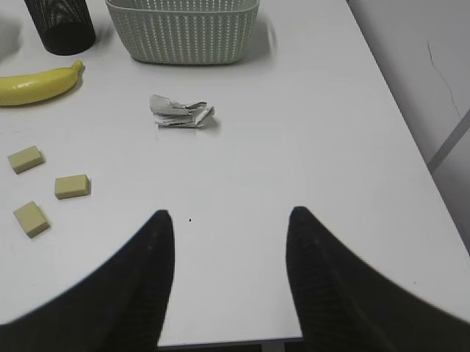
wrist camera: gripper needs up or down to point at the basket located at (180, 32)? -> up
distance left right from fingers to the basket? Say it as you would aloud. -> six centimetres left
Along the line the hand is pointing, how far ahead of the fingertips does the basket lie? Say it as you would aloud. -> thirty-nine centimetres
